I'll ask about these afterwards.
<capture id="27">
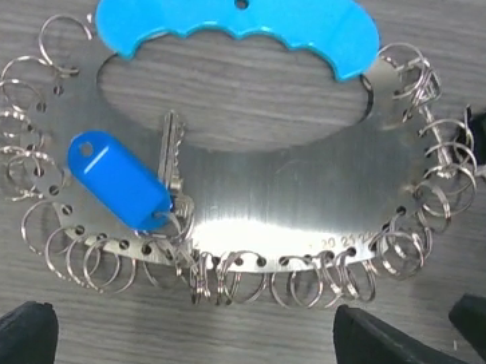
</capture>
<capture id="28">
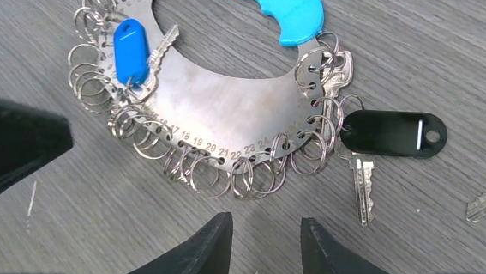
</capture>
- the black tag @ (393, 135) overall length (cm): 5
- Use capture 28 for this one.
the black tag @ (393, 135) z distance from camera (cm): 16
